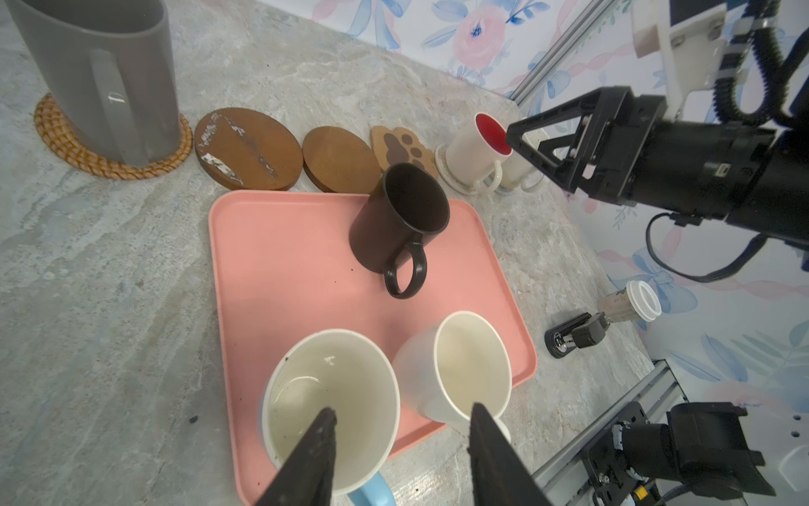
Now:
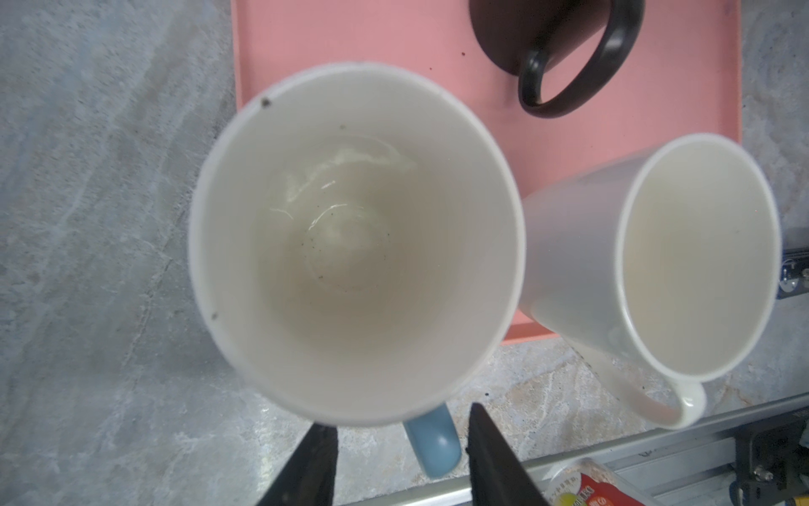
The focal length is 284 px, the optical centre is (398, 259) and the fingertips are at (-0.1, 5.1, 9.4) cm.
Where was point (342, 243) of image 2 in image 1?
[297, 403]
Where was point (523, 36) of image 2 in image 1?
[381, 260]
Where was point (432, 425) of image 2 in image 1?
[374, 485]
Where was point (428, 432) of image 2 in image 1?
[372, 489]
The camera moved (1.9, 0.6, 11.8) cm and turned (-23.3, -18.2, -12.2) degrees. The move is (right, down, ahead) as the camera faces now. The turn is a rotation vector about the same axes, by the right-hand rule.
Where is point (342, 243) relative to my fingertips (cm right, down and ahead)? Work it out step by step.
In image 1: (297, 403)
Lens distortion: small
With the camera's turn undone = (297, 403) rotated by (23.3, 18.2, 12.2) degrees = (384, 261)
Disparity in x = 384 − 342 = 42 px
Pixels from centre = 384 − 398 = -14 px
Depth = (focal length × move right − pixels from centre × move ahead) / disparity = (284 × 1.9 − (-14) × 11.8) / 42 = (539.6 − (-165.2)) / 42 = 704.8 / 42 = 16.8 cm
Right of the camera = (x − centre x) × depth / focal length = (342 − 398) × 16.8 / 284 = -3.3 cm
Down from the camera = (y − centre y) × depth / focal length = (243 − 259) × 16.8 / 284 = -0.9 cm
Offset = (right, down, depth) − fingertips = (-3.3, -0.9, 16.8) − (-0.1, 5.1, 9.4) = (-3.2, -6.0, 7.4) cm
Is that point where the fingertips would close? no
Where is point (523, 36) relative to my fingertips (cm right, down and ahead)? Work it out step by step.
In image 1: (381, 260)
Lens distortion: small, but non-square pixels can throw off triangulation
Depth by eye ≈ 16.7 cm
Right of the camera ≈ 7.4 cm
Down from the camera ≈ -12.3 cm
Offset = (right, down, depth) − fingertips = (7.4, -12.3, 16.7) − (-0.1, 5.1, 9.4) = (7.5, -17.4, 7.3) cm
Is that point where the fingertips would close? no
